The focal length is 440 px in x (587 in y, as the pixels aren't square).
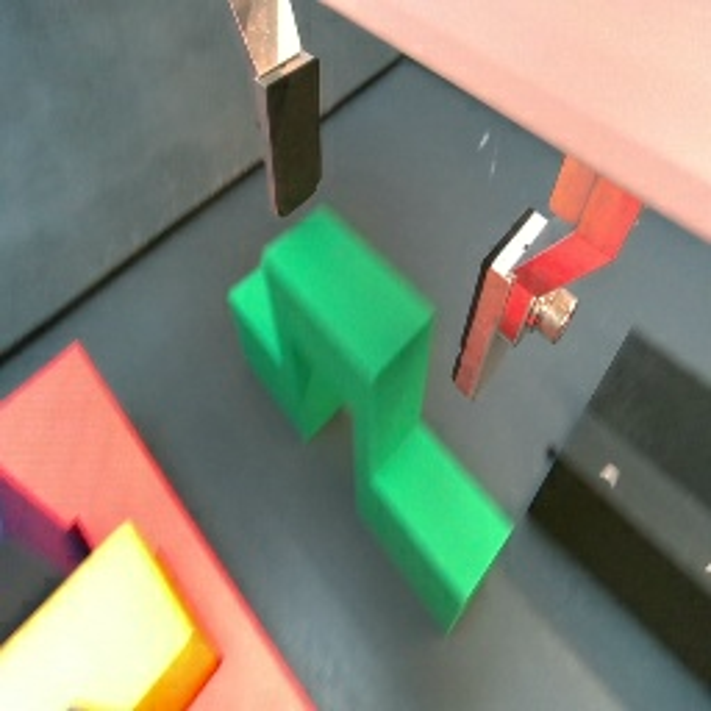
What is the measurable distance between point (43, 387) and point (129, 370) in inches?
2.79

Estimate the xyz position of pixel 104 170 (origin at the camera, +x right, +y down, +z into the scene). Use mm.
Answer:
(-165, -96, 292)

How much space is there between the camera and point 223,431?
0.245 meters

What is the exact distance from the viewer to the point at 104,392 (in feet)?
0.634

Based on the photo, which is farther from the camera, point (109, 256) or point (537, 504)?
point (109, 256)

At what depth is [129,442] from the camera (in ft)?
0.595

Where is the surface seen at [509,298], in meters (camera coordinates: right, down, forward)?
(0.039, -0.011, 0.103)

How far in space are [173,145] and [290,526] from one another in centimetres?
22.6

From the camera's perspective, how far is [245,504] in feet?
0.738

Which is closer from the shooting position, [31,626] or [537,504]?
[31,626]

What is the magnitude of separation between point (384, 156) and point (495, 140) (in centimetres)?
9.6

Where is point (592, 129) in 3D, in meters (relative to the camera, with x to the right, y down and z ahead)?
(0.033, -0.023, 0.058)

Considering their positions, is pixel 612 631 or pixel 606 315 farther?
pixel 606 315

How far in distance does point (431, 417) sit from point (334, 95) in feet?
0.823

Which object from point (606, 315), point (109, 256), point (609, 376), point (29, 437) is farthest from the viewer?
point (109, 256)

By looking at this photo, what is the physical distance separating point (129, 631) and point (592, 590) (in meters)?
0.194

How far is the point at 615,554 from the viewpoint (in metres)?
0.182

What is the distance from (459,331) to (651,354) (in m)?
0.100

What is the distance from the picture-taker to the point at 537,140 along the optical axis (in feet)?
1.195

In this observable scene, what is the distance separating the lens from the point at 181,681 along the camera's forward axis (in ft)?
0.425

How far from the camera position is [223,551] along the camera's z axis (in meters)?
0.214

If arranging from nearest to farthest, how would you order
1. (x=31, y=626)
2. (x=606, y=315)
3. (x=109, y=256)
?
(x=31, y=626), (x=606, y=315), (x=109, y=256)

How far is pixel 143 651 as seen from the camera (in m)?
0.121
